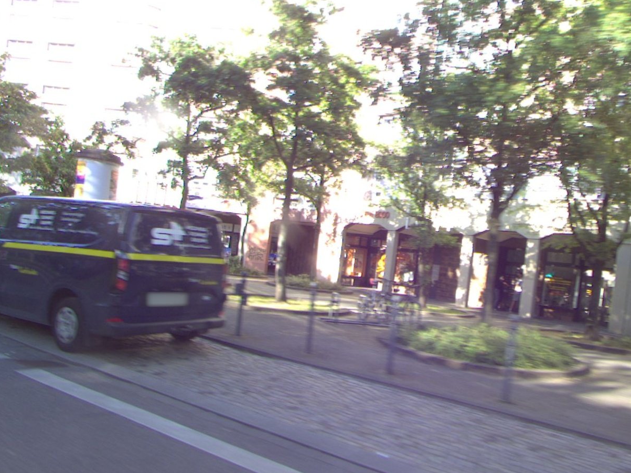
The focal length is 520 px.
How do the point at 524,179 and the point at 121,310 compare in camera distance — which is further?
the point at 524,179

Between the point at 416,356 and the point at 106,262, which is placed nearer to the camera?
the point at 106,262

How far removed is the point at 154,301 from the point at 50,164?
80.9 feet

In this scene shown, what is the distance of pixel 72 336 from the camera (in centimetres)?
686

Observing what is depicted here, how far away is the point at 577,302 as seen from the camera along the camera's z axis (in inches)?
834

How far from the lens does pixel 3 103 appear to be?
73.8ft

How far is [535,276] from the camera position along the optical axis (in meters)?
19.8

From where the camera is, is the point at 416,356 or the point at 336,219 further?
the point at 336,219

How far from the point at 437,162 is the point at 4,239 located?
6951 millimetres

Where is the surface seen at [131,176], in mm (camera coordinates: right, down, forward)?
(-11552, -3567, 35347)

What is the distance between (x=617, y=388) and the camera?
24.8ft

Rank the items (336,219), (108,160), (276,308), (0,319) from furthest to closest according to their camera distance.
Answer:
(336,219) > (108,160) > (276,308) > (0,319)

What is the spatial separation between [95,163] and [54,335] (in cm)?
1462

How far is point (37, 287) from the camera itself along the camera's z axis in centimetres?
738

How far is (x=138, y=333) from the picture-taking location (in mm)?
6682

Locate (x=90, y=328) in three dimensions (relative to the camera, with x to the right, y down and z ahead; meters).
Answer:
(-2.71, 1.09, 6.70)

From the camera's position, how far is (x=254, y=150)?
18.7m

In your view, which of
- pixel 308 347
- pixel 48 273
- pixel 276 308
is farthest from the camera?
pixel 276 308

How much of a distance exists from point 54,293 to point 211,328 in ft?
6.48

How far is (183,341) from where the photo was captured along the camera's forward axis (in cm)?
828

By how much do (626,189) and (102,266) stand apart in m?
10.2

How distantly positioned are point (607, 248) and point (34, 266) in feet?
41.4

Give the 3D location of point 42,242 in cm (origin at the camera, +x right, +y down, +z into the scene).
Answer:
(-360, 10, 751)
